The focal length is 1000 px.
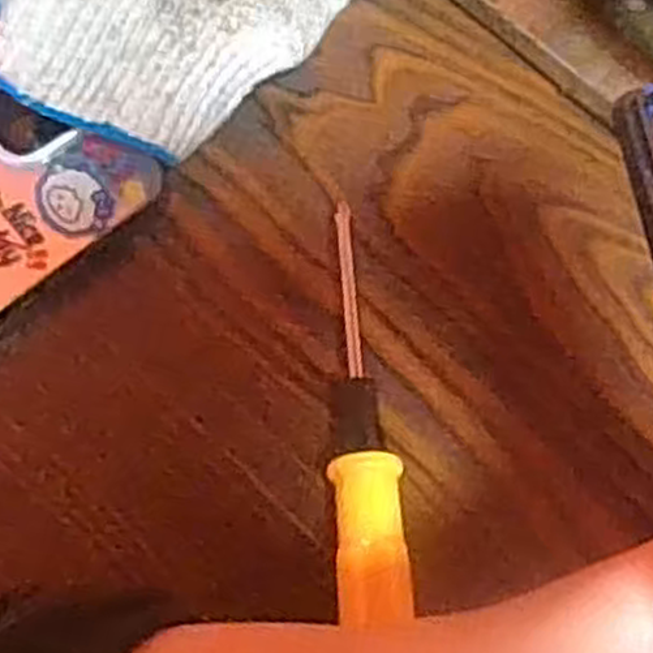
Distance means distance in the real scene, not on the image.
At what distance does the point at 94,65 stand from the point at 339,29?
0.292 feet

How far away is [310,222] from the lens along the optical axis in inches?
12.43

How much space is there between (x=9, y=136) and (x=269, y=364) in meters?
0.113

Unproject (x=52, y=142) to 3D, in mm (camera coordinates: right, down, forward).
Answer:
(-86, -58, 324)

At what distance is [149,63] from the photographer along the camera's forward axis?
0.993 ft

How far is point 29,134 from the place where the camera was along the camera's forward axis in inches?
12.84

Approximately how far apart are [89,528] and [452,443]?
103 mm

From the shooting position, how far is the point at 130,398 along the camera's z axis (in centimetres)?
29.8

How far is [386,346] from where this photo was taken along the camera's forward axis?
296 mm

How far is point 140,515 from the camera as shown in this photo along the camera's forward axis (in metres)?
0.287

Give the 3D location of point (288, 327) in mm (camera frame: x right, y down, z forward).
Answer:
(-11, 0, 302)

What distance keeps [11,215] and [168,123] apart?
5.6 centimetres

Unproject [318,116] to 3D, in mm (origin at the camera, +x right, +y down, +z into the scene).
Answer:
(-2, -70, 333)

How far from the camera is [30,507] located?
11.25 inches

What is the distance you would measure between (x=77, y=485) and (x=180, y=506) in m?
0.029

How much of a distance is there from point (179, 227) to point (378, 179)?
0.065 m

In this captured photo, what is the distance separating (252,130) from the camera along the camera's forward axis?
332mm

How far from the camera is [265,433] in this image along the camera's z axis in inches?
11.48
